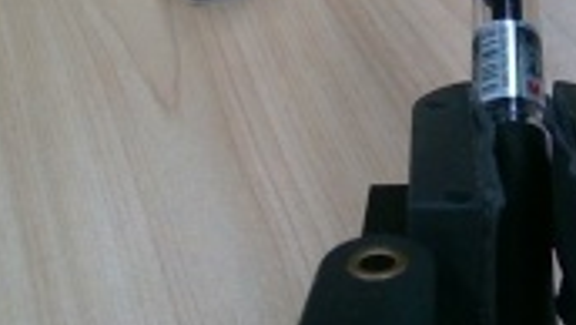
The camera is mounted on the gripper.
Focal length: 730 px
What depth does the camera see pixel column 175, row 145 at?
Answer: Judging by eye, pixel column 175, row 145 is 19.4cm from the camera.
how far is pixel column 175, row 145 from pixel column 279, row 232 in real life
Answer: The straight-line distance between pixel column 279, row 232 and pixel column 175, row 145 is 3.7cm.
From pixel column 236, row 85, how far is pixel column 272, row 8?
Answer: A straight line from pixel column 236, row 85 to pixel column 272, row 8 would be 2.7cm long.
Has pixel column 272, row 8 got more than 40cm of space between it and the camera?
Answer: no
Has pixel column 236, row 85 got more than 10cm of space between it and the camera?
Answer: yes
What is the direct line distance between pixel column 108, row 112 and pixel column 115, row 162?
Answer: Going straight from pixel column 108, row 112 to pixel column 115, row 162 covers 1.6cm.
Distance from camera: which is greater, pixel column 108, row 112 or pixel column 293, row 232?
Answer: Of pixel column 108, row 112 and pixel column 293, row 232, the one sitting further away is pixel column 108, row 112.
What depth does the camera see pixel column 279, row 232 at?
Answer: The camera sees pixel column 279, row 232 at a depth of 17.6cm.
